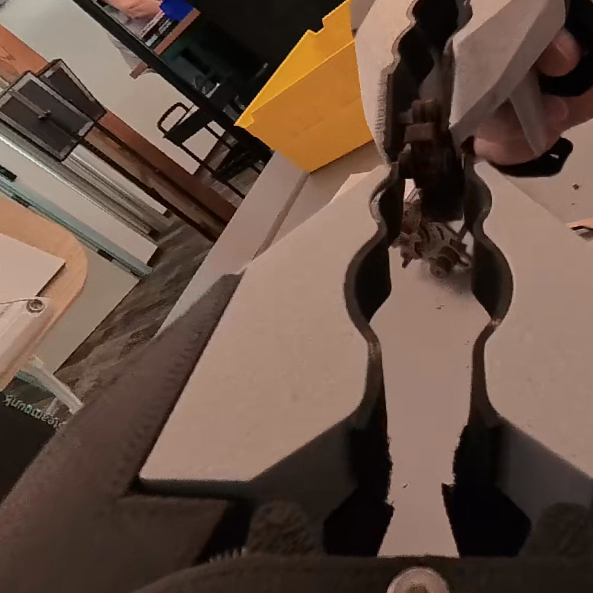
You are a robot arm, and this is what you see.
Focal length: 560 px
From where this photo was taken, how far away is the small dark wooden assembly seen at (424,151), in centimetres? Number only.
12.5
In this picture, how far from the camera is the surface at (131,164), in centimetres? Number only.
306.9
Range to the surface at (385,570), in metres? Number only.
0.056
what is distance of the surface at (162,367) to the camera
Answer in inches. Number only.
3.4
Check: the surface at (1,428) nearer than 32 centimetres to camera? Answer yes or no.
no
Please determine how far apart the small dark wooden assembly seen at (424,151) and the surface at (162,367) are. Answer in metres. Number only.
0.075
